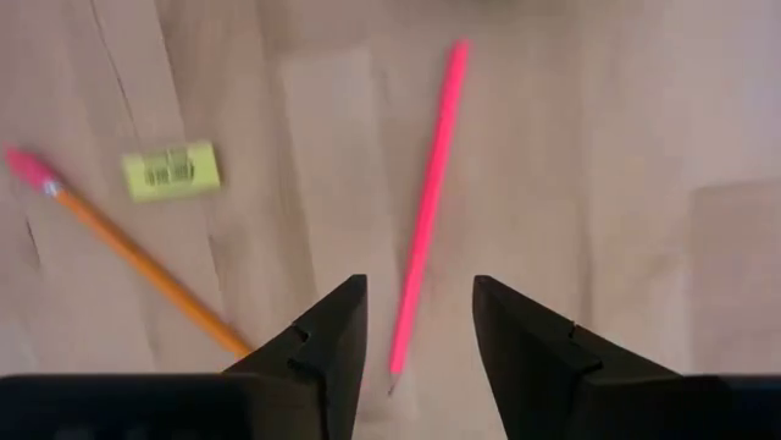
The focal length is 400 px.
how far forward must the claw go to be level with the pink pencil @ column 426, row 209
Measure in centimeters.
8.2
